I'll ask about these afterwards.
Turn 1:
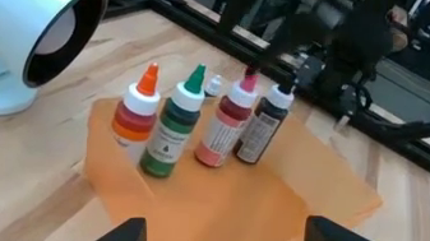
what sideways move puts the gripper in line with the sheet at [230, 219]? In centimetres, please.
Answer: Right: 2.7cm
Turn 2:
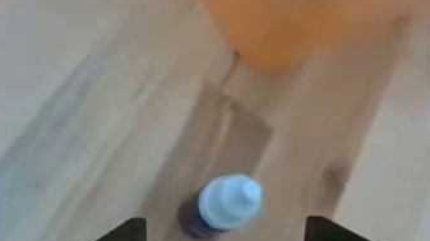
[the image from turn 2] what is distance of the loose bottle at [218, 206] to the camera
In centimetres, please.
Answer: 13.7cm
